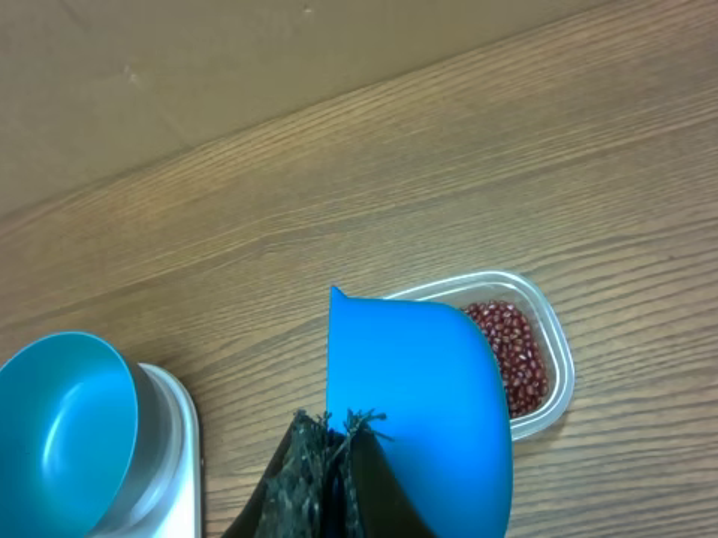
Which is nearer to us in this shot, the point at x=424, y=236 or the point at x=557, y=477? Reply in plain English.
Pretty sure it's the point at x=557, y=477.
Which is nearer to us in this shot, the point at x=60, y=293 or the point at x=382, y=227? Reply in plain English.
Pretty sure it's the point at x=382, y=227.
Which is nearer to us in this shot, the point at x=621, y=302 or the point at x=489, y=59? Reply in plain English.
Pretty sure it's the point at x=621, y=302.
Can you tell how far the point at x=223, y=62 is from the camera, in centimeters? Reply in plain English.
About 48.8 cm.
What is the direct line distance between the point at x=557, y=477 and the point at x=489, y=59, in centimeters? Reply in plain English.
Around 40.9 cm, point to point.
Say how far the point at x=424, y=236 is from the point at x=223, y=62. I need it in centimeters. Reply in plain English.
Roughly 27.1 cm in a straight line.
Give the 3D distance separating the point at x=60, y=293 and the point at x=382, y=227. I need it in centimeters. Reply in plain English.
Around 38.1 cm.
